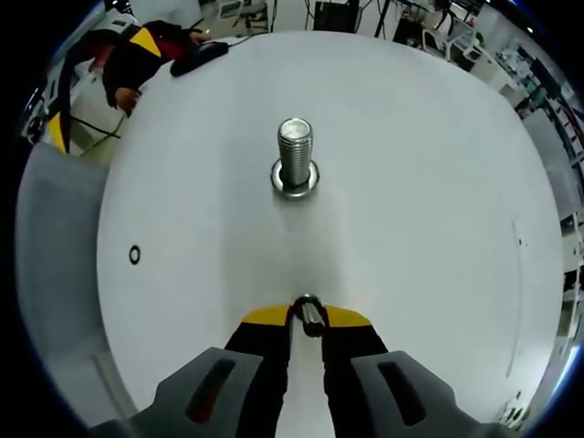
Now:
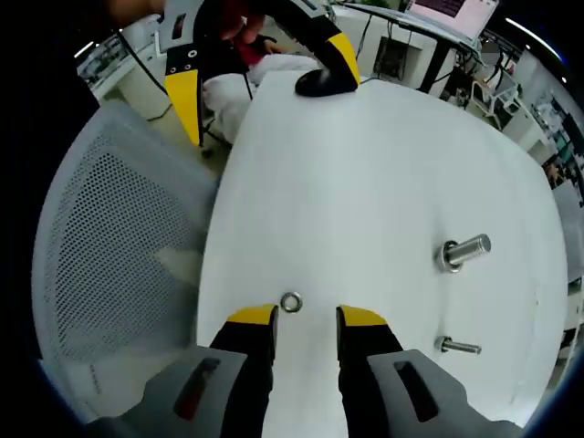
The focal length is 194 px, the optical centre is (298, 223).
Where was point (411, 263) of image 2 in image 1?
[241, 195]
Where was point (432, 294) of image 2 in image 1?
[278, 231]
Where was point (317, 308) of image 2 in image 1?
[152, 257]
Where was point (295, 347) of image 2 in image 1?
[144, 297]
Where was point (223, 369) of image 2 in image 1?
on the gripper
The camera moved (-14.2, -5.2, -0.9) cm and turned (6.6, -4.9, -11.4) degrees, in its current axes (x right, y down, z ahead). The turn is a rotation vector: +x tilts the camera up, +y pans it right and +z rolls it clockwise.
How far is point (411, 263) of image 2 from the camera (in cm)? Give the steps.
Same point in image 1: (241, 195)
Lens distortion: too large to triangulate
Estimated depth ~ 16.8 cm
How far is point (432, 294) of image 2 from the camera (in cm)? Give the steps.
Same point in image 1: (278, 231)
Lens distortion: too large to triangulate
Estimated depth ~ 15.5 cm
